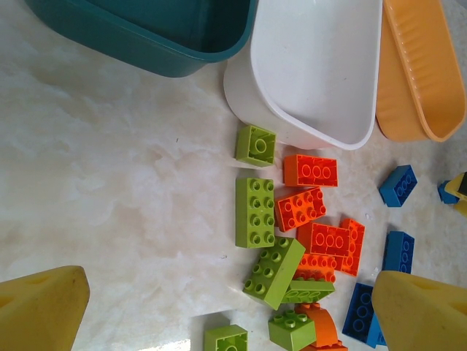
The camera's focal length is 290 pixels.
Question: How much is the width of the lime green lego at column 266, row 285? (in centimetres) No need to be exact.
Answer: 3 centimetres

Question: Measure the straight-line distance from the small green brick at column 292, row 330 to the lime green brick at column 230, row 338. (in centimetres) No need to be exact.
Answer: 6 centimetres

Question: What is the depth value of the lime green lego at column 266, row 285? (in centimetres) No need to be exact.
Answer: 25 centimetres

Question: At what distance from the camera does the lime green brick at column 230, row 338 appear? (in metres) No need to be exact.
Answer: 0.24 metres

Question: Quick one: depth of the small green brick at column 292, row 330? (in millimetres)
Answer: 259 millimetres

